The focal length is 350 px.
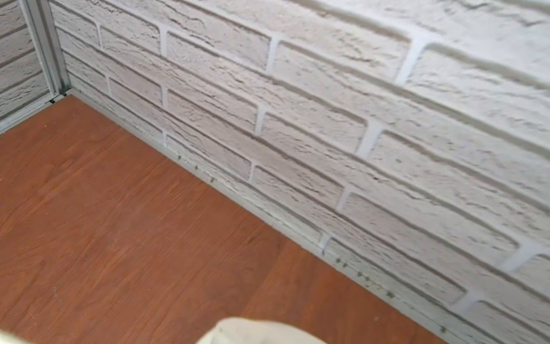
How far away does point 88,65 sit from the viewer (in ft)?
2.125

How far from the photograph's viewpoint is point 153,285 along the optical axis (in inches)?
17.76

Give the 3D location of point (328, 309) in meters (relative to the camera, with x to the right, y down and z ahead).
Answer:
(0.066, 0.168, 0.479)

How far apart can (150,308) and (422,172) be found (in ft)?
1.158

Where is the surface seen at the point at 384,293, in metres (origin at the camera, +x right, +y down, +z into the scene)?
(0.147, 0.157, 0.522)

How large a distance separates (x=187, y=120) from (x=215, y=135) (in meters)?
0.059

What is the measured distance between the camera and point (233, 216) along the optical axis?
1.798ft

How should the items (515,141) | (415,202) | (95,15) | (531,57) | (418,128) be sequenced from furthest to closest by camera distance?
(95,15) → (415,202) → (418,128) → (515,141) → (531,57)

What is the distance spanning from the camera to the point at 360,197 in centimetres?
47.1

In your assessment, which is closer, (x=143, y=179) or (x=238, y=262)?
(x=238, y=262)

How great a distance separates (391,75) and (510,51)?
0.296 feet

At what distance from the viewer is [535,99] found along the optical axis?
1.058 ft

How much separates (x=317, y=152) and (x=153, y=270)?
26.6cm

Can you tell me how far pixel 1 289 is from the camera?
40.4 centimetres

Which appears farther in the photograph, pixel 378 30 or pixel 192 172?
pixel 192 172

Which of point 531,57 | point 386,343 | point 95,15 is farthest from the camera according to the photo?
point 95,15

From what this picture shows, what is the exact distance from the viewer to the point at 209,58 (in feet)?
1.587

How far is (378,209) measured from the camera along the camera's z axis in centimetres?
46.6

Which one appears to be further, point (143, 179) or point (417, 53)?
point (143, 179)

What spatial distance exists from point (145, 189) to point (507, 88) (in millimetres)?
467

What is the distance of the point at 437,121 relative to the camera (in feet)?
1.219

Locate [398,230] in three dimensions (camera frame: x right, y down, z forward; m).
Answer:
(0.146, 0.068, 0.468)

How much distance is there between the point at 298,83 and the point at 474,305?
32.4 cm
